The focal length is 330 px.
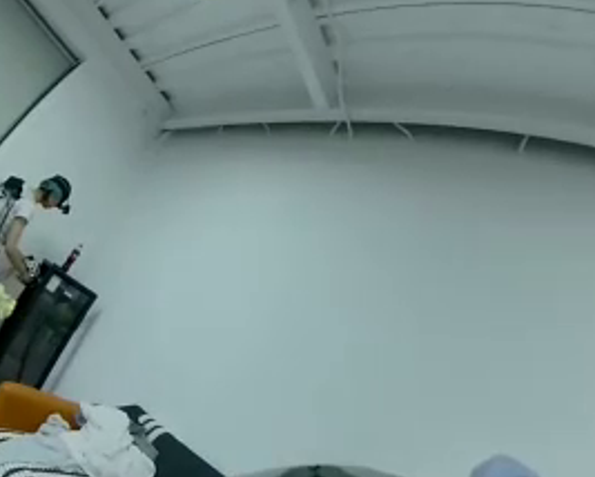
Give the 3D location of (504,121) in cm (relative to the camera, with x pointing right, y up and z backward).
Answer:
(86.9, 52.6, -129.8)

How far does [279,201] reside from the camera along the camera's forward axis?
1.725m

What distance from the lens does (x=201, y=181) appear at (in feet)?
7.033

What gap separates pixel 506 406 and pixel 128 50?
308.1cm

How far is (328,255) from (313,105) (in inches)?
38.02

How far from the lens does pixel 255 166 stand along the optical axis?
2.006 meters

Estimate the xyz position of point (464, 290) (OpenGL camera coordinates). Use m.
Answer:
(0.581, -0.169, -1.083)

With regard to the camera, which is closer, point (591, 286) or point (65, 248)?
point (591, 286)

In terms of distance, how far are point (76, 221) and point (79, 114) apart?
30.32 inches

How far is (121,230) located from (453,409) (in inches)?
88.32

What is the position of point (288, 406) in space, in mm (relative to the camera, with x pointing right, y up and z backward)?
(-34, -577, -1063)

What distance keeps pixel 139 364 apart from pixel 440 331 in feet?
4.371

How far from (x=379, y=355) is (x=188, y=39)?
2.156 m

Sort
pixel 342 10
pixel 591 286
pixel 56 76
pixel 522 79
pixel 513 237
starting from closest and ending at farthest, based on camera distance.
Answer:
pixel 591 286
pixel 513 237
pixel 522 79
pixel 342 10
pixel 56 76

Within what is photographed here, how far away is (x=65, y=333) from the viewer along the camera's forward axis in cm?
165.1

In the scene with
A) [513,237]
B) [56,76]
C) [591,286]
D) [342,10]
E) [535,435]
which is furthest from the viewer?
[56,76]

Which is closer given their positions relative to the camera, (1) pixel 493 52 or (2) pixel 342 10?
(1) pixel 493 52

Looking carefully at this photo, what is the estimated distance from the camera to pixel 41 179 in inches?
79.38

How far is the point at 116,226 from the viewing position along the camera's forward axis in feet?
7.503

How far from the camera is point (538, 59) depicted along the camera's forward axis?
116.4 cm

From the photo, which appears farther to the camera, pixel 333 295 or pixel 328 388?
pixel 333 295

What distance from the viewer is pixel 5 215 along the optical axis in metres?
1.495

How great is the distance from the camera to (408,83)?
160.1 cm
